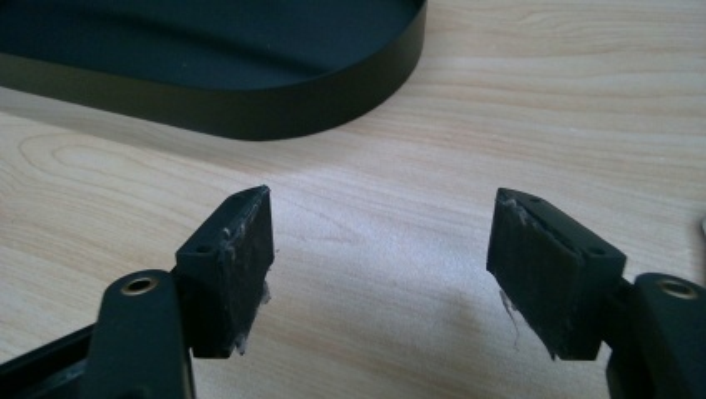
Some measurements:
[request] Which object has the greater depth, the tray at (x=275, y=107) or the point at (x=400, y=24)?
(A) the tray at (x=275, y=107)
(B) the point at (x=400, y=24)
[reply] B
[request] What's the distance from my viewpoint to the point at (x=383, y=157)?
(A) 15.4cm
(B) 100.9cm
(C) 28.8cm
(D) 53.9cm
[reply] A
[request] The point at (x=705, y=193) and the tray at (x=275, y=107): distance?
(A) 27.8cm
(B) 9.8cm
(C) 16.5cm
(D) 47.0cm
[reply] C
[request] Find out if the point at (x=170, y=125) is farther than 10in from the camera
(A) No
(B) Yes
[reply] A
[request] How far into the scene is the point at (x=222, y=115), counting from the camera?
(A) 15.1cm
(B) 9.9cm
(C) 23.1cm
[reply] A
